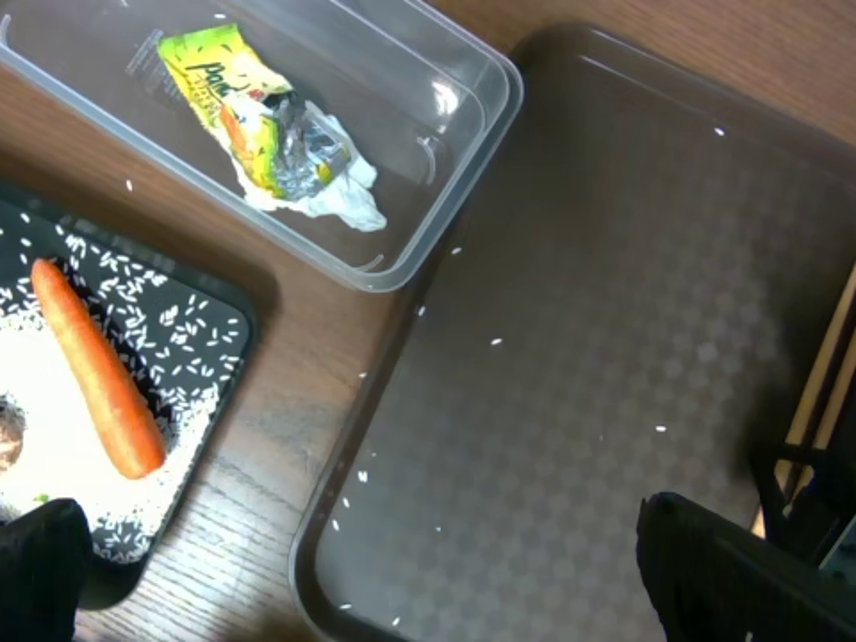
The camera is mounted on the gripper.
**In the approach direction, what's the distance between the fingertips and the chopstick @ (x=817, y=375) in inches?**
9.6

**quick check: the chopstick @ (x=817, y=375) left or right of the tool tip**
right

